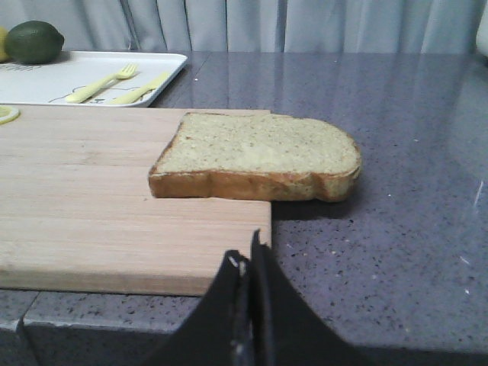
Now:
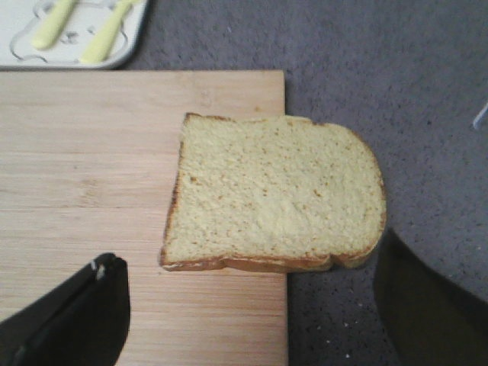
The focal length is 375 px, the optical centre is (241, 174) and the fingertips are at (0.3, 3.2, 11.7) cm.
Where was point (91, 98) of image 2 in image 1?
[107, 117]
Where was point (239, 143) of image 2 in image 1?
[231, 124]
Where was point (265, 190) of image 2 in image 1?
[252, 143]
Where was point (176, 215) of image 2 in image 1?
[170, 152]
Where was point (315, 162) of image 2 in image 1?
[296, 133]
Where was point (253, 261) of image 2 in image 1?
[238, 173]
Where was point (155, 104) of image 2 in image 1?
[160, 121]
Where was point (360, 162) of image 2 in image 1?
[335, 135]
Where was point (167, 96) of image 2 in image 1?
[171, 118]
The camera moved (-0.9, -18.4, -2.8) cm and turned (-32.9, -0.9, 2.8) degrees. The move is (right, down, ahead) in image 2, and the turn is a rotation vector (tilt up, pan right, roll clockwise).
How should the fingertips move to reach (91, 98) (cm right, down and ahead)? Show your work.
Match in image 1: (107, 117)
Lens distortion: small
With the camera's turn undone = (107, 117) rotated by (32.9, 0.9, -2.8) degrees = (63, -147)
Parallax in y = -147 - 98 = -245 px
Pixels from centre = -147 - 174 = -321 px
Depth = (focal length × move down - pixels from centre × move ahead) / parallax = (375 × (-18.4) - (-321) × (-2.8)) / (-245) = (-6900 - 898.8) / (-245) = -7798.8 / (-245) = 31.8 cm
Right of the camera ≈ -12.6 cm
Down from the camera ≈ -6.3 cm
Offset = (right, down, depth) - fingertips = (-12.6, -6.3, 31.8) - (0.3, 3.2, 11.7) = (-12.9, -9.5, 20.1) cm
Between the fingers? no
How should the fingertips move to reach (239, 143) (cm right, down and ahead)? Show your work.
Match in image 1: (231, 124)
Lens distortion: small
With the camera's turn undone = (231, 124) rotated by (32.9, 0.9, -2.8) degrees = (225, -145)
Parallax in y = -145 - 143 = -288 px
Pixels from centre = -145 - 174 = -319 px
Depth = (focal length × move down - pixels from centre × move ahead) / parallax = (375 × (-18.4) - (-319) × (-2.8)) / (-288) = (-6900 - 893.2) / (-288) = -7793.2 / (-288) = 27.1 cm
Right of the camera = (x - centre x) × depth / focal length = (239 - 241) × 27.1 / 375 = -0.1 cm
Down from the camera = (y - centre y) × depth / focal length = (143 - 174) × 27.1 / 375 = -2.2 cm
Offset = (right, down, depth) - fingertips = (-0.1, -2.2, 27.1) - (0.3, 3.2, 11.7) = (-0.4, -5.4, 15.4) cm
Between the fingers? no
